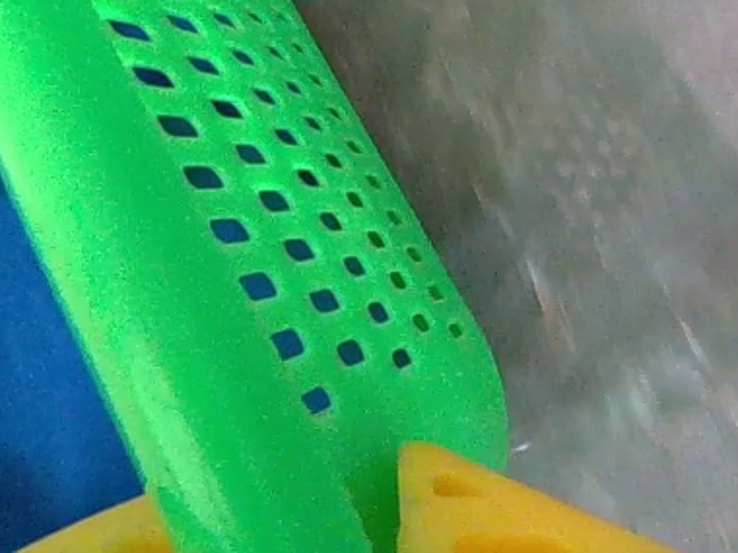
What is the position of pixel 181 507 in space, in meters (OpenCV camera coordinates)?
(-0.013, 0.016, 0.055)

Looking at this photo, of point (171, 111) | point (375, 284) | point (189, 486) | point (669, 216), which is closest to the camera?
point (189, 486)

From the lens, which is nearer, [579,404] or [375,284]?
[375,284]

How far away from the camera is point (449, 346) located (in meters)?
0.120

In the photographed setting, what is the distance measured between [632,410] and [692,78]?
2.53 inches

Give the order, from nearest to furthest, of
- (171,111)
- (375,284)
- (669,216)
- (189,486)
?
(189,486), (171,111), (375,284), (669,216)

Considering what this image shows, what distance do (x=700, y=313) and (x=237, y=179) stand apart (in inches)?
3.59

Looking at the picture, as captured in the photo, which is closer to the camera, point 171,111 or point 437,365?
point 171,111

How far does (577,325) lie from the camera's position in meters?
0.154

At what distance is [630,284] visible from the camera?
0.481 feet

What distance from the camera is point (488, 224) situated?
0.523 ft

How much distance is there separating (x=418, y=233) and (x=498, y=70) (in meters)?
0.040

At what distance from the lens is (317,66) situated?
0.464 feet

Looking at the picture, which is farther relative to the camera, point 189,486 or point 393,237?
point 393,237

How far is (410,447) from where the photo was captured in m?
0.093

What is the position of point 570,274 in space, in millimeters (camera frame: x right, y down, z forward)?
(40, -1, 153)

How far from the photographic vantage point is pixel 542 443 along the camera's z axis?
0.165 metres

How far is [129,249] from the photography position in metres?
0.055

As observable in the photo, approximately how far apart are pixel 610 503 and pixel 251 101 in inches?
4.32

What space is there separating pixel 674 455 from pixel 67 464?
0.110 meters

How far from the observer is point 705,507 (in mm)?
150

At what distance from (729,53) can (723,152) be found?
0.055 ft

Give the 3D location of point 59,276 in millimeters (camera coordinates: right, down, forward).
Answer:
(-24, 0, 57)
